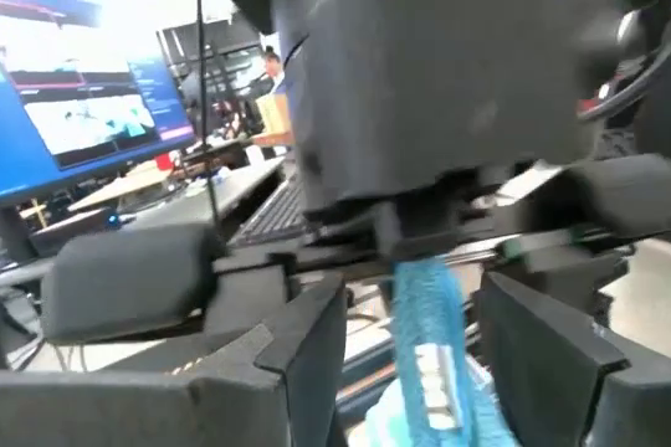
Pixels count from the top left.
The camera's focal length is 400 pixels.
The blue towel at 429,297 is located 4 mm from the end effector's fingertips.
